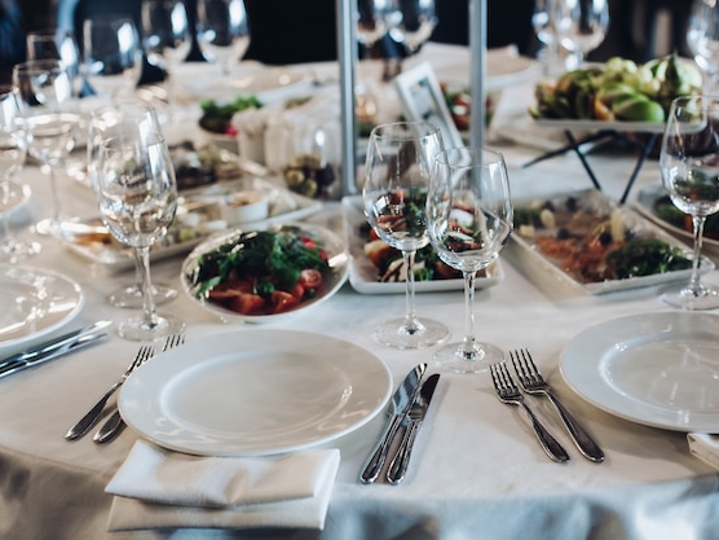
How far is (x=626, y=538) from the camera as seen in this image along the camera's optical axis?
1016 mm

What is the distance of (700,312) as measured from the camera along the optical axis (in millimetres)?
1361

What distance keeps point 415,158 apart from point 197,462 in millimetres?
497

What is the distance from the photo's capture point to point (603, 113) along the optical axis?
1.95 m

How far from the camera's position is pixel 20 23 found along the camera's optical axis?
5.92m

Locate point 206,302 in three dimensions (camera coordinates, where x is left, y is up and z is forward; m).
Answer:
(0.23, -0.05, 1.49)

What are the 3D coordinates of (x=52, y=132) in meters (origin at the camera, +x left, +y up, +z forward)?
(0.56, 0.25, 1.79)

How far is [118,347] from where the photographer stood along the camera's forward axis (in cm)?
141

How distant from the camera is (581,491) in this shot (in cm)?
102

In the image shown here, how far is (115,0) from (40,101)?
1.82 meters

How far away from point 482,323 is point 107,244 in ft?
2.34

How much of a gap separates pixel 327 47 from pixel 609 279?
301cm

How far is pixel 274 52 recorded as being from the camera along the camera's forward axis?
4.50 metres

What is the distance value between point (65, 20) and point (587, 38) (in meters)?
1.73

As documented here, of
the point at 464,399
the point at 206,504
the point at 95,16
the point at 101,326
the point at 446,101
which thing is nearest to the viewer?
the point at 206,504

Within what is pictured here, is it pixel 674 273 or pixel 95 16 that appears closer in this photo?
pixel 674 273

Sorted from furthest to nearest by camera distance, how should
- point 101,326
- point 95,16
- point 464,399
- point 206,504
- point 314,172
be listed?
point 95,16
point 314,172
point 101,326
point 464,399
point 206,504

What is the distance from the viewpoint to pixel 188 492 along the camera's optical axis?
1006mm

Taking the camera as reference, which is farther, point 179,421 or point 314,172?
point 314,172

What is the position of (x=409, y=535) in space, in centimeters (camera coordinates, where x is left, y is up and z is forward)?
(-5, -27, 102)

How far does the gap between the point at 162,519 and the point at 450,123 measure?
1.34m

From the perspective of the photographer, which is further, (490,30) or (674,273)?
(490,30)

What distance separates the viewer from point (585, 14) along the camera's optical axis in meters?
2.71
